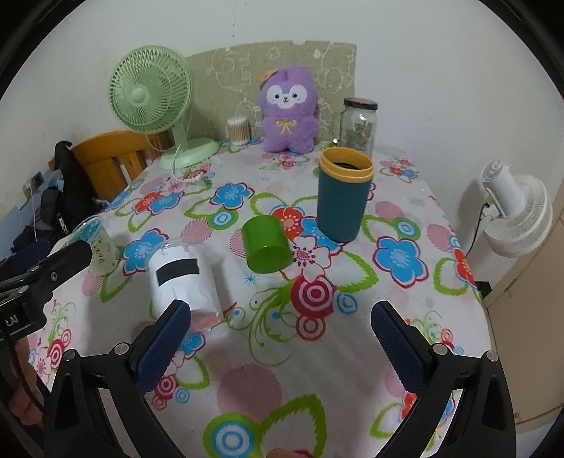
The green plastic cup at pixel (265, 242) is roughly 5 centimeters across.
Looking at the green desk fan at pixel (151, 81) and the purple plush toy at pixel (288, 94), the one further back is the purple plush toy.
